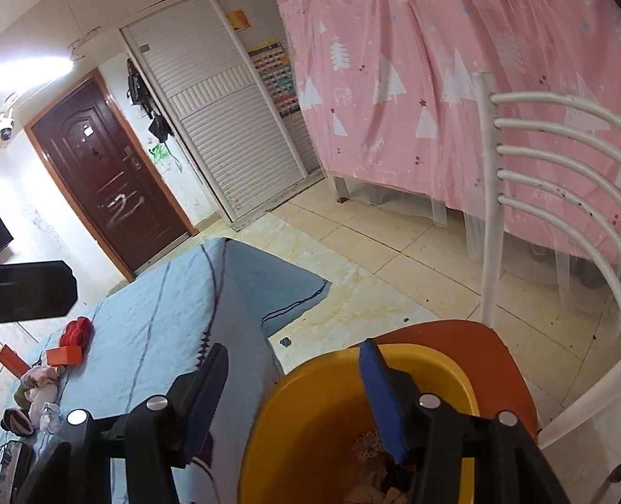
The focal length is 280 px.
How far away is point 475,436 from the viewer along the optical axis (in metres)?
0.058

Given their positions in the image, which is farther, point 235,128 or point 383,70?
point 235,128

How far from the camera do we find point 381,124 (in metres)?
1.269

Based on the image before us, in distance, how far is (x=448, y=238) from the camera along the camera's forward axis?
1302mm

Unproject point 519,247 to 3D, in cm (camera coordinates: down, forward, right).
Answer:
(-4.4, 98.3, 90.8)

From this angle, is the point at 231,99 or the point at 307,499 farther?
the point at 231,99

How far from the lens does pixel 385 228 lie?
61.66 inches

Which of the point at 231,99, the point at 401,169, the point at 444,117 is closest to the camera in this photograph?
the point at 444,117

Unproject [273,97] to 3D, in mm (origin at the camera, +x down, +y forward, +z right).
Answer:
(-1289, 2089, -284)

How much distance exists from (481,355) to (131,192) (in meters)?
2.844

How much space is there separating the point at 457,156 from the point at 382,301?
0.688 metres

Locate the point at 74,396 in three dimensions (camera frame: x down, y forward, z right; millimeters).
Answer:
(157, 204, -266)

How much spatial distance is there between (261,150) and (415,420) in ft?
7.628

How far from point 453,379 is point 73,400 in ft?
1.310

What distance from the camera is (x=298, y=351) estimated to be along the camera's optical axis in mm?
1122

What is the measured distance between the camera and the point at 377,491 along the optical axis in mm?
279

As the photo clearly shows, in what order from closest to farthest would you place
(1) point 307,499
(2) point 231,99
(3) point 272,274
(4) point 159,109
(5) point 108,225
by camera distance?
(1) point 307,499
(3) point 272,274
(4) point 159,109
(2) point 231,99
(5) point 108,225

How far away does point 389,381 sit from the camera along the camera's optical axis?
8.4 centimetres

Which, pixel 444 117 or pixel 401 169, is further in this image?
pixel 401 169

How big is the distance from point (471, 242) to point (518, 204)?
0.884 metres

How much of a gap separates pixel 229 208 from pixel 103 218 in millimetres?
1332

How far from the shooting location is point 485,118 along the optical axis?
11.60 inches

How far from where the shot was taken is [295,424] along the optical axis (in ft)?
0.942
